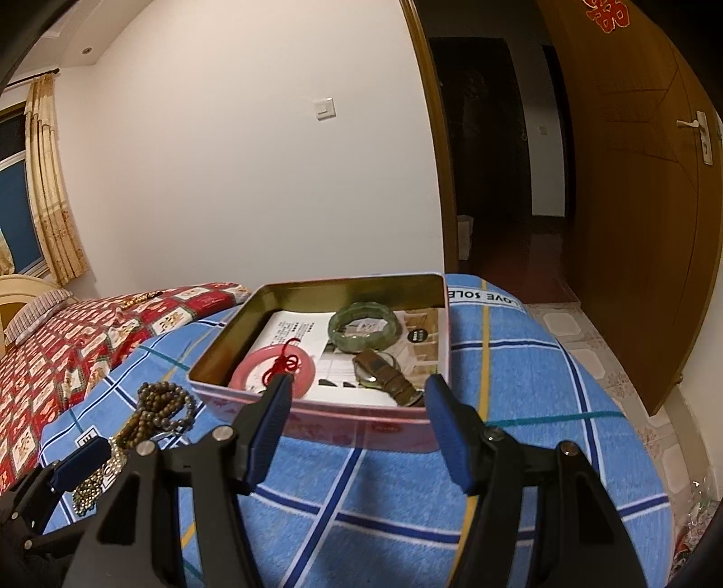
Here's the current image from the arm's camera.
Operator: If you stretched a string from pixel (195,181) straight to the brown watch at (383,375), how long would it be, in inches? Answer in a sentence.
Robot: Measured point to point, pixel (195,181) and the brown watch at (383,375) are 62.9 in apart.
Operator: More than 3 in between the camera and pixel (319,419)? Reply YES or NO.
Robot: YES.
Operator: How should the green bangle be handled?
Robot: Grip gently and avoid dropping it
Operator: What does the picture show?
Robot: A robot gripper faces an open box of bangles and other small items on a blue patterned cloth in a bedroom.
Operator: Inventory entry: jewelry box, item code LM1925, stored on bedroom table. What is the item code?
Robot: LM1925
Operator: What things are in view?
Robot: Box, bangles, watch, beads, bed, curtain, door, light switch
